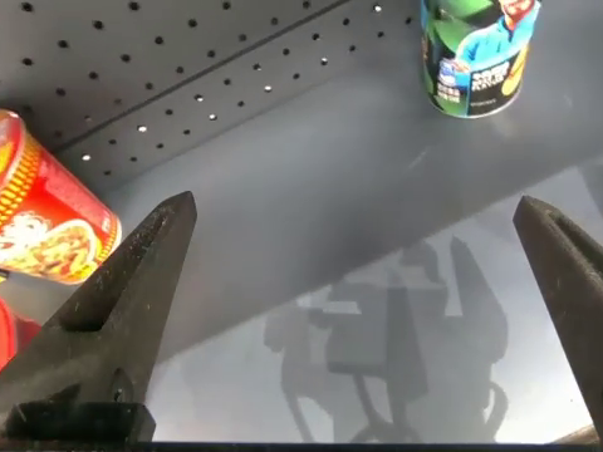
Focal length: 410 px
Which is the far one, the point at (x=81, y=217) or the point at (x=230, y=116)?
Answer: the point at (x=230, y=116)
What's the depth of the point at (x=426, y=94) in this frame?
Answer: roughly 0.277 m
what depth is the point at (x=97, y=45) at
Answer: roughly 0.257 m
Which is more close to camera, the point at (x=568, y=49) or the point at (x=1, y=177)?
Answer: the point at (x=1, y=177)
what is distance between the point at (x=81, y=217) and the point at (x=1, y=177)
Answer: roughly 0.060 m
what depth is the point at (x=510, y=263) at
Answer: roughly 0.199 m
